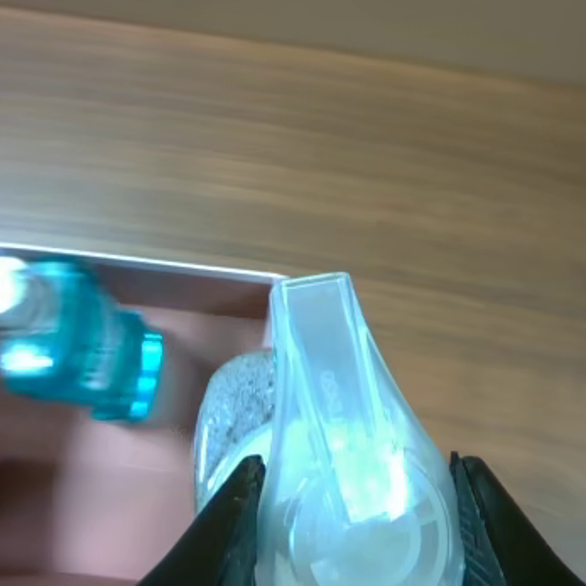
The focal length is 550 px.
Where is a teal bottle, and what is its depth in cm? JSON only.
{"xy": [81, 350], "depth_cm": 28.7}
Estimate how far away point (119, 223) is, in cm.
45.4
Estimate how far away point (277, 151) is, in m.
0.490
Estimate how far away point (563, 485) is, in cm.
38.9
